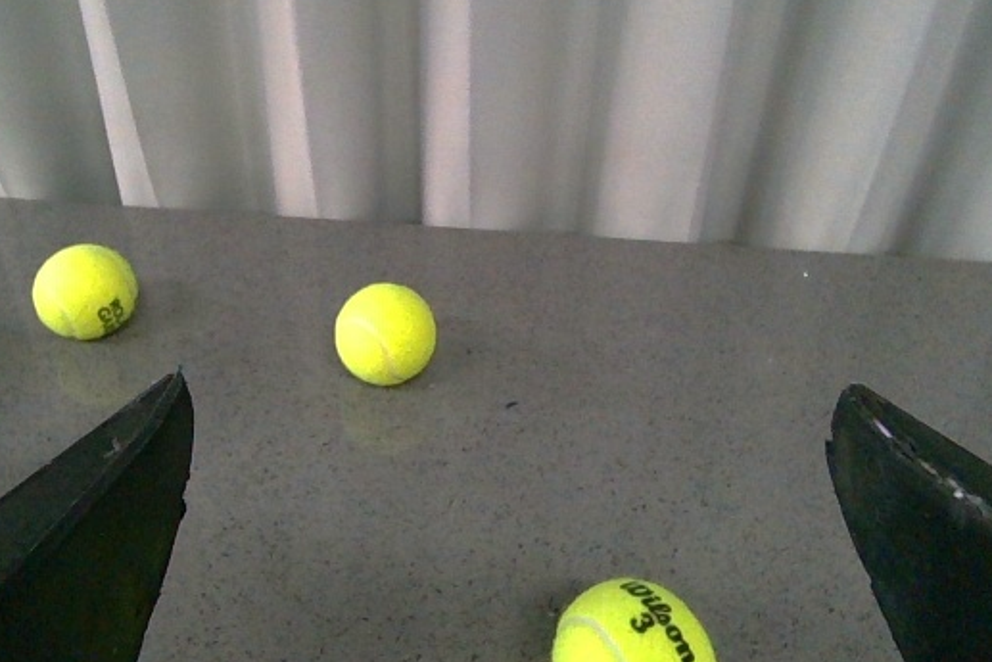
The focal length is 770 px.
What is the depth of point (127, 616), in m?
0.083
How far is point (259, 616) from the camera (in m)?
0.374
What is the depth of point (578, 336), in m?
0.574
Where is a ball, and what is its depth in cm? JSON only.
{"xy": [632, 634], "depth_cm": 30.0}
